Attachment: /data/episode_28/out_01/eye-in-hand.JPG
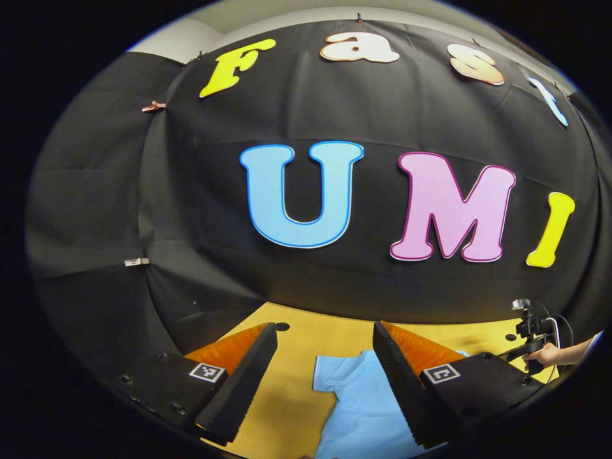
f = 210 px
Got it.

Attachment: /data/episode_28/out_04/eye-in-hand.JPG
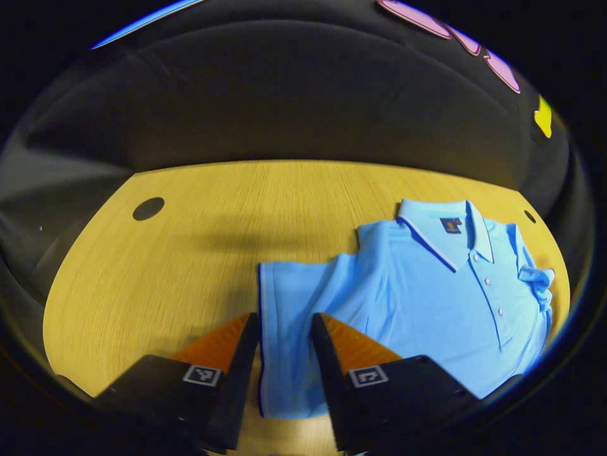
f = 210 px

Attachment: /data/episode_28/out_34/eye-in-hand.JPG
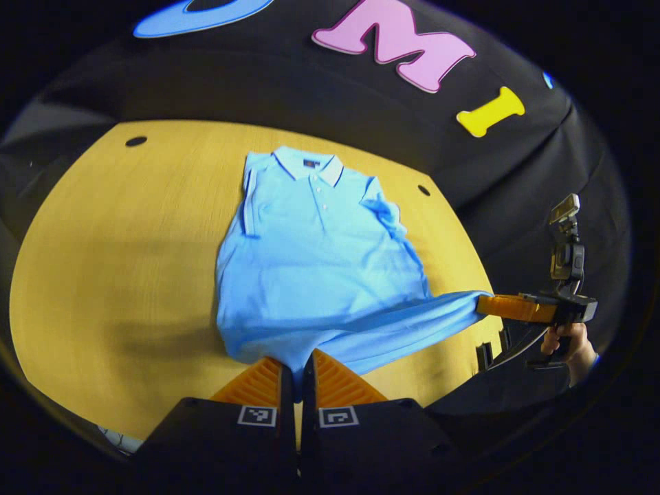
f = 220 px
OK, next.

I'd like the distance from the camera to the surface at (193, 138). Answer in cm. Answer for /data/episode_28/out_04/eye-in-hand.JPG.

Maybe 24.6 cm.

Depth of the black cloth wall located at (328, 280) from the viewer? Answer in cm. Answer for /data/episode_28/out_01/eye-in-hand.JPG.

The black cloth wall located at (328, 280) sits about 60.4 cm away.

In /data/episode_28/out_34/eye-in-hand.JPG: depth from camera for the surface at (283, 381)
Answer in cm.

9.2 cm.

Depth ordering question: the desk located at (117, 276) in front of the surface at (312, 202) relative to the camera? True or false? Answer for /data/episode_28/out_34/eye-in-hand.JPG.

True.

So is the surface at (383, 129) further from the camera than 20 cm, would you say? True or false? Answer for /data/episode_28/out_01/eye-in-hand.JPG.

True.

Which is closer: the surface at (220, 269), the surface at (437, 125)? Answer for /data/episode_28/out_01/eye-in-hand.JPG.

The surface at (437, 125) is nearer.

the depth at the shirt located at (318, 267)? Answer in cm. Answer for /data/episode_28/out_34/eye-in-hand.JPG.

It's roughly 31.7 cm from the lens.

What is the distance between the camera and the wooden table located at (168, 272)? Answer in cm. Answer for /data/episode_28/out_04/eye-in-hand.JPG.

The wooden table located at (168, 272) sits about 16.4 cm away.

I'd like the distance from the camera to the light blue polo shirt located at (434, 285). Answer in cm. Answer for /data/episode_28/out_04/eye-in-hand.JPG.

15.9 cm or so.

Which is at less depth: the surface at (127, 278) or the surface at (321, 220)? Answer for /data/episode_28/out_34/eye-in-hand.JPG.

The surface at (127, 278), it seems.

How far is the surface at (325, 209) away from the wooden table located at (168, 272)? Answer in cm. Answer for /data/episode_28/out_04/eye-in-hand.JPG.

Around 19.2 cm.

